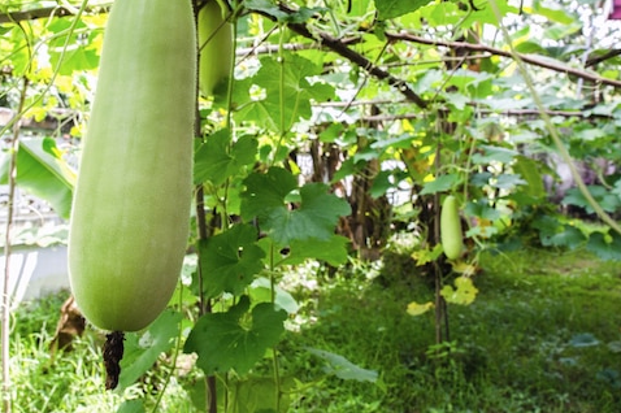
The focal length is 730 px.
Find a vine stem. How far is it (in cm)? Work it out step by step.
Position in the image: (8, 269)
Opposite edges: (3, 412), (24, 79)
Span in pixels = sqrt((24 - 3)^2 + (412 - 79)^2) = 334 px
Actual span ≈ 110.1 cm
Depth = focal length * actual span / span in pixels = 730 * 110.1 / 334 = 240.6 cm
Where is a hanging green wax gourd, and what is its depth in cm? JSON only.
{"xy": [138, 159], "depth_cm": 78.3}
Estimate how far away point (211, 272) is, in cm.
128.0
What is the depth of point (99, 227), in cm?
78.3
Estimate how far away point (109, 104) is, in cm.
80.2
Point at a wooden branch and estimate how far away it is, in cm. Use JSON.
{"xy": [524, 59], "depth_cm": 207.3}
